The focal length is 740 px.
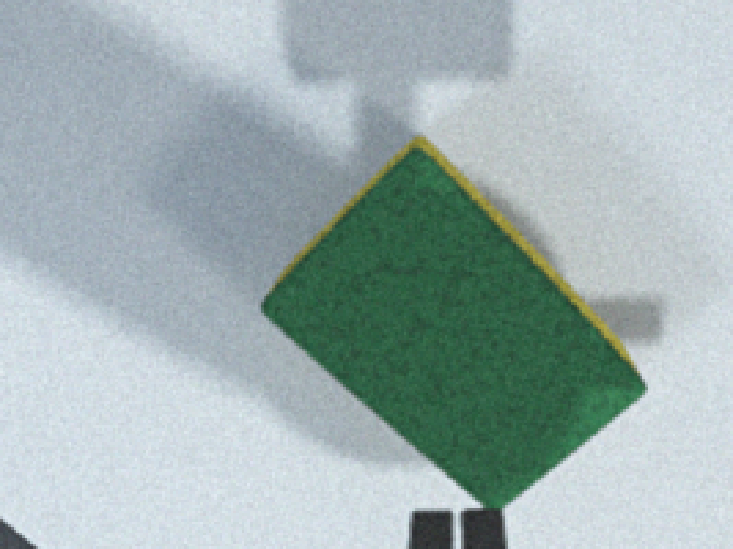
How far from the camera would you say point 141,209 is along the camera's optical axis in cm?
21.6

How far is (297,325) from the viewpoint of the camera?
18.7 centimetres

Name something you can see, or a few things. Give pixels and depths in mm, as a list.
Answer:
- sponge [454,328]: 184 mm

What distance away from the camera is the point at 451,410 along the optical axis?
19.1 cm

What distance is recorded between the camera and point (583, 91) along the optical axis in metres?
0.19

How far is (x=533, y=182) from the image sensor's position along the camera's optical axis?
203 mm

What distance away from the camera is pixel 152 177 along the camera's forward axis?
0.21 meters

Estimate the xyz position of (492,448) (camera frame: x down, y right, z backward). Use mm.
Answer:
(47, 34, -193)

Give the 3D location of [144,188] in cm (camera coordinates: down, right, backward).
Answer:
(-2.6, -6.6, -21.4)

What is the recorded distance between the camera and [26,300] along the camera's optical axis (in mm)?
228

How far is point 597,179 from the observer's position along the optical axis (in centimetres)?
20.1
